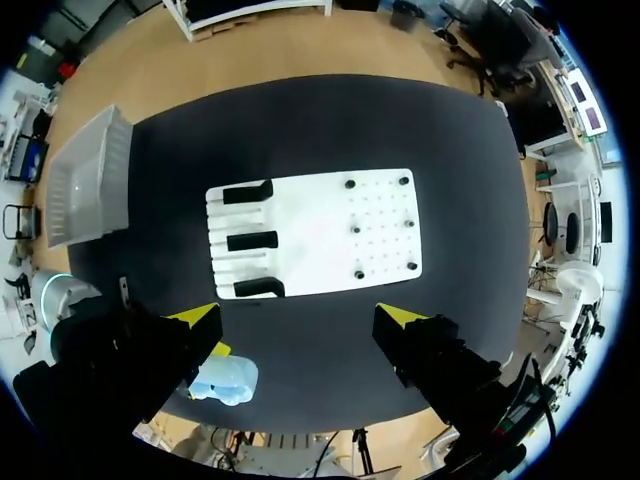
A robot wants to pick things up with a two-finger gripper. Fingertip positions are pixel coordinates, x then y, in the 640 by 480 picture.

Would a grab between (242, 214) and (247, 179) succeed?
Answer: Yes

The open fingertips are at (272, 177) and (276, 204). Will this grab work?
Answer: Yes

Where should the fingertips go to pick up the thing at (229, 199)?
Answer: [[249, 180], [251, 211]]

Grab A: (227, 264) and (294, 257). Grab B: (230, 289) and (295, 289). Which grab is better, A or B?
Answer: B

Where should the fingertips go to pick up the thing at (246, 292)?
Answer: [[259, 269], [264, 299]]

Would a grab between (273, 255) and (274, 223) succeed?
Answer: Yes

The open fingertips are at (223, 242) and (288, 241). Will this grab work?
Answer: Yes

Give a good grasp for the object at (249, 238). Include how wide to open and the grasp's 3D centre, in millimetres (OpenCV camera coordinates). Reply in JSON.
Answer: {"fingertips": [[253, 224], [256, 256]], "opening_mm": 42, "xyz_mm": [-66, 9, 268]}

